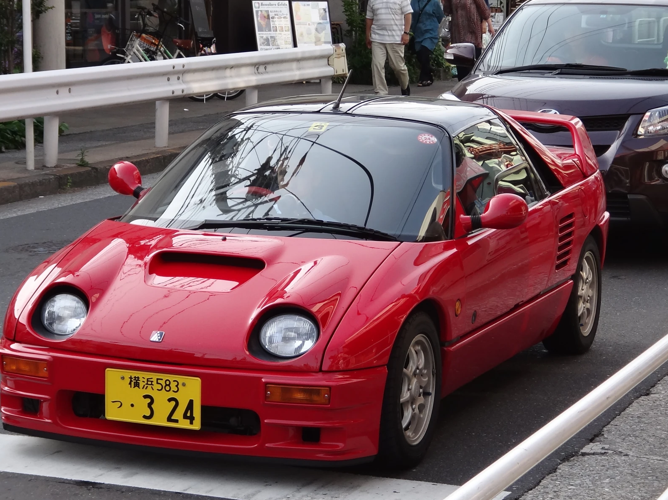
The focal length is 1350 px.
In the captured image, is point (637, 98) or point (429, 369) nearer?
point (429, 369)

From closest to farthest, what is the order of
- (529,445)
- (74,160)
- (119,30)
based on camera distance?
1. (529,445)
2. (74,160)
3. (119,30)

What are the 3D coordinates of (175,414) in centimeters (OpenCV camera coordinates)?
(-55, 57, 469)

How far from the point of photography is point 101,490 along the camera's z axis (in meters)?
4.65

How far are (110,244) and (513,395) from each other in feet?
6.54

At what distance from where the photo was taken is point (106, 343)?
4.78m

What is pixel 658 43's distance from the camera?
32.9 ft

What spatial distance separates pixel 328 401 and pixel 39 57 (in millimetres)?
12449

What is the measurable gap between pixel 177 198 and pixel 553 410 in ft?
6.14

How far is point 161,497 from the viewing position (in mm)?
4596

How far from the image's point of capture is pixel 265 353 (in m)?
4.68

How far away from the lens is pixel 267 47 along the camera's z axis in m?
22.0

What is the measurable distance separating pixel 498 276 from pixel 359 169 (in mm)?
752

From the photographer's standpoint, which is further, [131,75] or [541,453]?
[131,75]

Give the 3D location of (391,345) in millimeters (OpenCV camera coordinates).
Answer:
(203, 340, 4780)

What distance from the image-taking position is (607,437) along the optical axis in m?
5.46

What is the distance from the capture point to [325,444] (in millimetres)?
4656

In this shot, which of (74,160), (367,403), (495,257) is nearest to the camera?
(367,403)

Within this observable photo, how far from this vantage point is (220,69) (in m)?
14.8

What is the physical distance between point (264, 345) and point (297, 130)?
4.65 feet

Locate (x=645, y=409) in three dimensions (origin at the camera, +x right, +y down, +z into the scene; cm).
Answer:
(135, 69, 586)

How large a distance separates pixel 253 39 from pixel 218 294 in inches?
786
